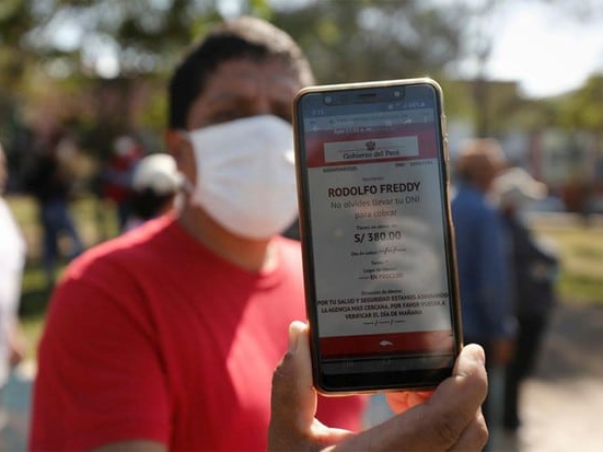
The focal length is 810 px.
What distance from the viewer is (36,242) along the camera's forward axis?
1529 centimetres

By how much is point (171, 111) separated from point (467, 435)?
1.44 meters

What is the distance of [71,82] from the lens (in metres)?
14.9

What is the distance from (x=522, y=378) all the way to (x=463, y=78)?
45.4ft

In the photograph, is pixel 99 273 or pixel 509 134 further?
pixel 509 134

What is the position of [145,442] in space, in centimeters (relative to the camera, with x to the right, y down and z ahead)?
(-31, 43, 161)

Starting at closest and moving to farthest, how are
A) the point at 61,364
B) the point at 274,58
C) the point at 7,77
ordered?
the point at 61,364 → the point at 274,58 → the point at 7,77

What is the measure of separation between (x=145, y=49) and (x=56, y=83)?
32.3 ft

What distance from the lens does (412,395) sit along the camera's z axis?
124 centimetres

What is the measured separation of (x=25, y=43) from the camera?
6.40m

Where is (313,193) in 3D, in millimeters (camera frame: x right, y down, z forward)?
(18, -49, 1203)

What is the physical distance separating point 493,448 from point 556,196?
29.1 m

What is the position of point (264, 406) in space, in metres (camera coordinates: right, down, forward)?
(-0.08, 0.39, 1.75)

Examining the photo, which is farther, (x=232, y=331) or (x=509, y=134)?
(x=509, y=134)

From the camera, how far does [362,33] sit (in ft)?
62.0

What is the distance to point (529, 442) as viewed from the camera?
6.41 m

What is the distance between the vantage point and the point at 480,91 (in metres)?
17.3

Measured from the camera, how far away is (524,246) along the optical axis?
6134mm

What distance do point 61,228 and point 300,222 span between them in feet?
33.9

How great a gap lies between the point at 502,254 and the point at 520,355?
1362 mm

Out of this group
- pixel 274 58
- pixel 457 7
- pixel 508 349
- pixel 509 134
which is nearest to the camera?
pixel 274 58

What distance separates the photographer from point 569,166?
126 feet

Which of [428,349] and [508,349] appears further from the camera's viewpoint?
[508,349]
